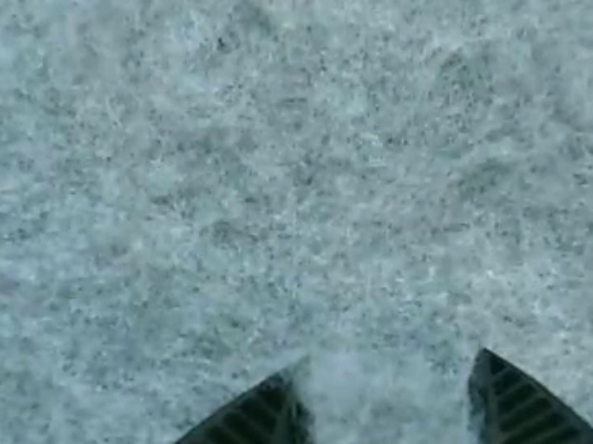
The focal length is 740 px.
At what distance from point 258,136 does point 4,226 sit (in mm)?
50

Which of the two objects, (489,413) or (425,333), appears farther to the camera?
(425,333)

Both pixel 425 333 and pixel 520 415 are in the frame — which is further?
pixel 425 333

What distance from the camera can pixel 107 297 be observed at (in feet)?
0.450

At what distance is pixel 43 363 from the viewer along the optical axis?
138mm

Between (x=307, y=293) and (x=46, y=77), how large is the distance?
0.206ft

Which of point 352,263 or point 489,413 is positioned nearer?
point 489,413

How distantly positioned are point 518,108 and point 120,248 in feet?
0.250

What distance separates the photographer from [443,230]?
0.130 metres

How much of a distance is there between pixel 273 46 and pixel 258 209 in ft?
0.098

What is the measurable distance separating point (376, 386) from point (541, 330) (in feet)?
0.101

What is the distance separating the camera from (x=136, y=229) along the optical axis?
0.452ft

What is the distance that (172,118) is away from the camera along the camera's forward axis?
139 mm

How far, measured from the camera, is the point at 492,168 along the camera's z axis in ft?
0.427

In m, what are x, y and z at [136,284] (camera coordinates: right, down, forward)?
(-0.029, 0.012, 0.137)

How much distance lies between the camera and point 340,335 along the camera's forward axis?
0.131m

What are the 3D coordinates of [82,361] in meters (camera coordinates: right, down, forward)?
(-0.039, 0.026, 0.137)

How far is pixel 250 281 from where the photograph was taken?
13.4cm

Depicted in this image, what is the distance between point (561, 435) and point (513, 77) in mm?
64

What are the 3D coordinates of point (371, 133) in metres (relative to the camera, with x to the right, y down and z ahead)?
(0.014, -0.016, 0.134)

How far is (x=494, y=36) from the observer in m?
0.133
